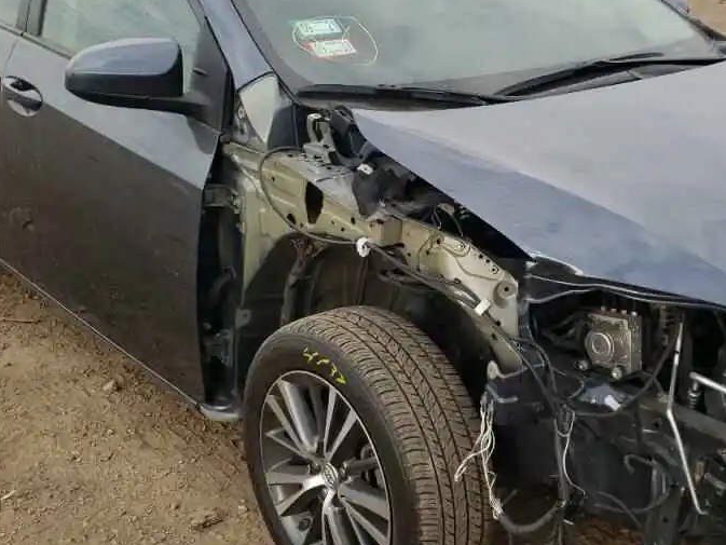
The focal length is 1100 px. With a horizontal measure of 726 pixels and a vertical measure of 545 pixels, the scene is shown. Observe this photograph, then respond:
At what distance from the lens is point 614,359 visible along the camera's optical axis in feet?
7.45

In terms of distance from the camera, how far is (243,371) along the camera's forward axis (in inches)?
123

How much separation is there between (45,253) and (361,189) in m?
1.57

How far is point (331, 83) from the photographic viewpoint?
2.87 meters

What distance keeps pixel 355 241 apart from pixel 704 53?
1.47 m

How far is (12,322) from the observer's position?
4.61m

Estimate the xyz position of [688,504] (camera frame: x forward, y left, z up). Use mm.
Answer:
(2161, -648, -463)

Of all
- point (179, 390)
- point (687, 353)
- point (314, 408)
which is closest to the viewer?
point (687, 353)

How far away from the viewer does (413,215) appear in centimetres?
256

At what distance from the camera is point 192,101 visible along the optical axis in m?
2.97

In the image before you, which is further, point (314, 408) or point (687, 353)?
point (314, 408)

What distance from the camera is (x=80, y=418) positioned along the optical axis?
152 inches

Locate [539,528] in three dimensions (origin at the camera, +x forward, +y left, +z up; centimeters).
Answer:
(252, -41, -59)

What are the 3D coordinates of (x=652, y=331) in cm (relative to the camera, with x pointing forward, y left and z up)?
(228, -61, -13)

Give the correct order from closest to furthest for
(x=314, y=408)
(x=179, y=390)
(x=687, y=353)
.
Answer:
(x=687, y=353) → (x=314, y=408) → (x=179, y=390)

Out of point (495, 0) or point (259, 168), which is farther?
point (495, 0)

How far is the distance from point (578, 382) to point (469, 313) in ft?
1.17

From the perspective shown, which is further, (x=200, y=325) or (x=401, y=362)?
(x=200, y=325)

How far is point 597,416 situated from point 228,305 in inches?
48.8

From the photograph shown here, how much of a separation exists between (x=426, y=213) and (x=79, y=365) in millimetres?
2111

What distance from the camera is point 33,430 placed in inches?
149

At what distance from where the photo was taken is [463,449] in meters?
2.46

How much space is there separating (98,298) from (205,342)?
564mm
